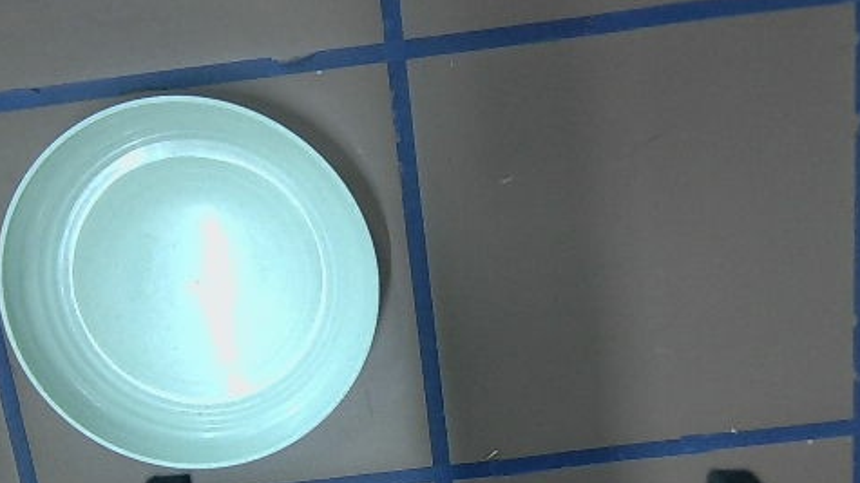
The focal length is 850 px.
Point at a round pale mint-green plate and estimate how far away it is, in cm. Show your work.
Pixel: (185, 274)
Edges: (50, 146), (323, 418)
Apparent size = √((323 − 50)² + (418 − 146)²) = 385 px
Real size ≈ 19.8 cm
Distance = focal length × real size / apparent size = 850 × 19.8 / 385 = 43.7 cm
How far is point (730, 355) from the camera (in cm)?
47.1
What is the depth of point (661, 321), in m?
0.47
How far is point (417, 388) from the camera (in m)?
0.48
